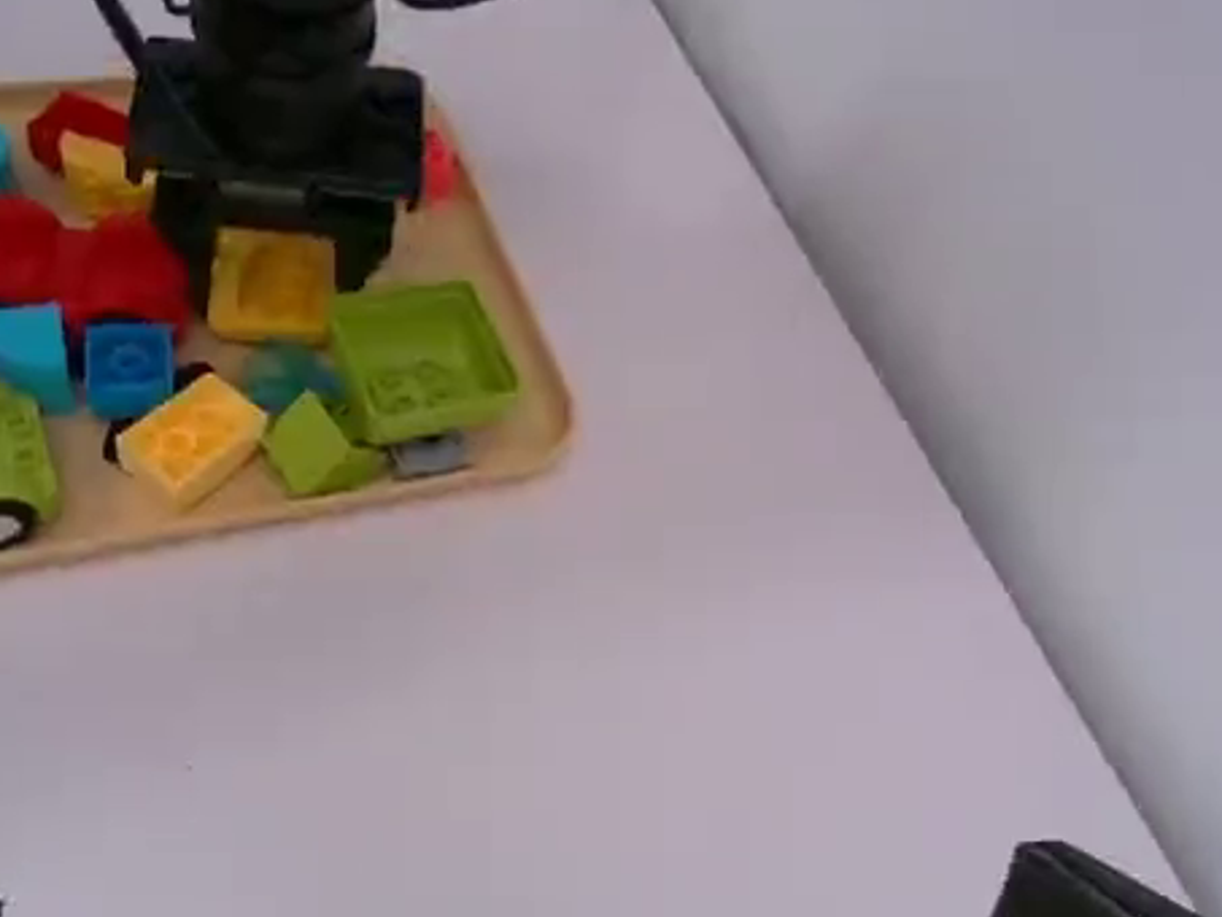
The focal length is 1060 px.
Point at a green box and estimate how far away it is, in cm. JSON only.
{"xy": [422, 357], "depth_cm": 43.3}
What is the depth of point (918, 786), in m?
0.404
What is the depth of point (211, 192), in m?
0.371
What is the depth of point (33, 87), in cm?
51.2
